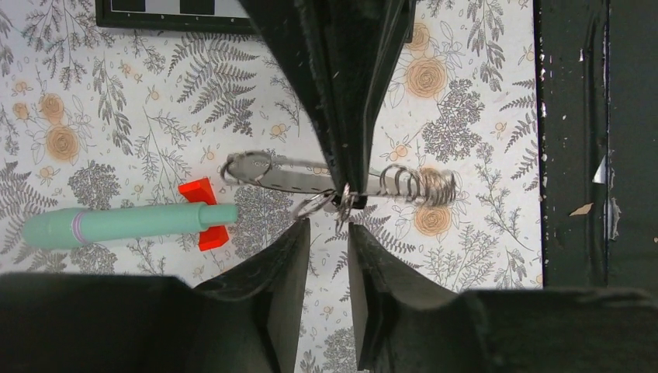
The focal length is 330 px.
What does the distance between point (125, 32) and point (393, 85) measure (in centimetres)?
29.3

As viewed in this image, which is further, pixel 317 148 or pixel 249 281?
pixel 317 148

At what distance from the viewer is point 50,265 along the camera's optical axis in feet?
1.334

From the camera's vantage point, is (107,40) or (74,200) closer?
(107,40)

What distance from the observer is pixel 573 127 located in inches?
13.23

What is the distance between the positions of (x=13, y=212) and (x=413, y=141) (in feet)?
1.573

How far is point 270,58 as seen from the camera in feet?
1.142

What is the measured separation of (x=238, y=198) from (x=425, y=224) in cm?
20.9

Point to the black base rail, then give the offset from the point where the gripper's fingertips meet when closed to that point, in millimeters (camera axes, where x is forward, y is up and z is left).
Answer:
(590, 140), offset (187, 69, -267)

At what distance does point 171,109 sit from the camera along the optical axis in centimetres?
36.4

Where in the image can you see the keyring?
[299,181]

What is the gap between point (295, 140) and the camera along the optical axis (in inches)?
14.17

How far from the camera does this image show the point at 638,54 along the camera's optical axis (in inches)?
12.55

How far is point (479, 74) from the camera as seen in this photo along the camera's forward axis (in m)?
0.336

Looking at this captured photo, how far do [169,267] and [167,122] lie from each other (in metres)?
0.170

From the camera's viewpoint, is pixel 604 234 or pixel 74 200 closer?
pixel 604 234

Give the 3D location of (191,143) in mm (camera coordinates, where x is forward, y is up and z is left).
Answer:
(369, 52, 155)

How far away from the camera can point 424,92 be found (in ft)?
1.124

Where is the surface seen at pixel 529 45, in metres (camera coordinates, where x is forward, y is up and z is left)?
(0.328, 0.143, -0.198)

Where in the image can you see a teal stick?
(124,225)
